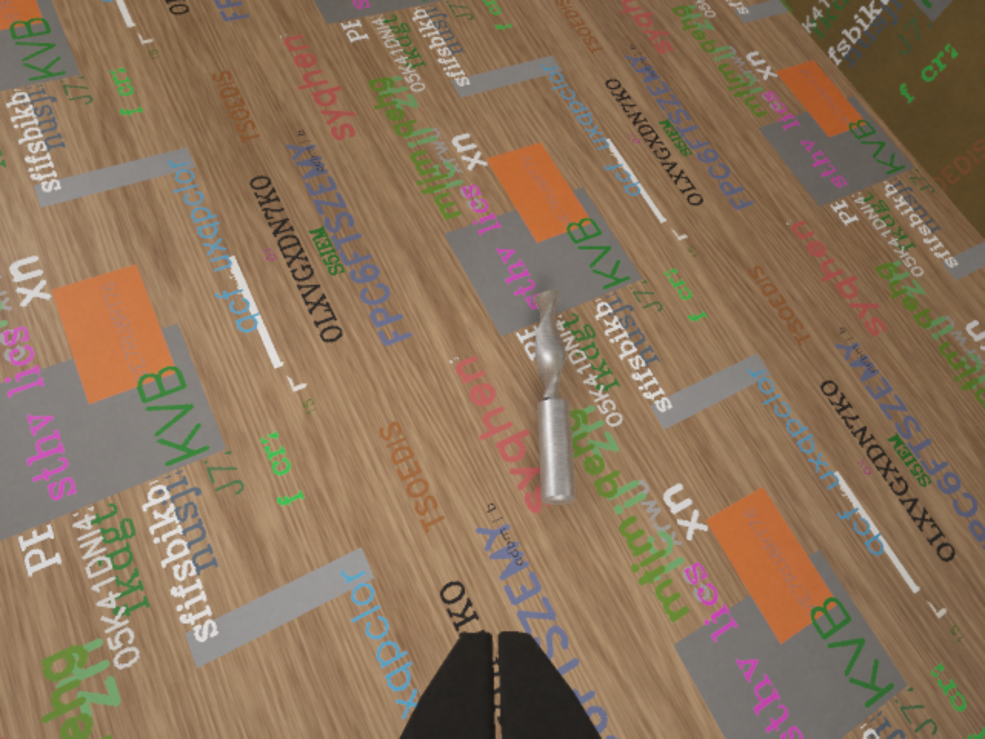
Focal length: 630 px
1. If I'm looking through this camera, how far away is the drill bit? A rough figure will do.
approx. 0.24m
2. Up-down offset from the TCP line to pixel <539, 170>, per the wrist camera? A rough figure will do.
0.10m up
3. Please say if the drill bit is on the left or right of the tool.
right
4. Approach-axis distance from fingertips to pixel <539, 170>, please. A rough figure will do.
approx. 0.21m
5. From the fingertips, how would one move along the gripper's axes to arrive at pixel <83, 702>? A rough figure will do.
0.12m to the left, 0.07m down, 0.07m forward
6. Where's pixel <439, 598> relative to the claw, left or right?
left
7. Should you shift left or right to be lined up with pixel <539, 170>?
right
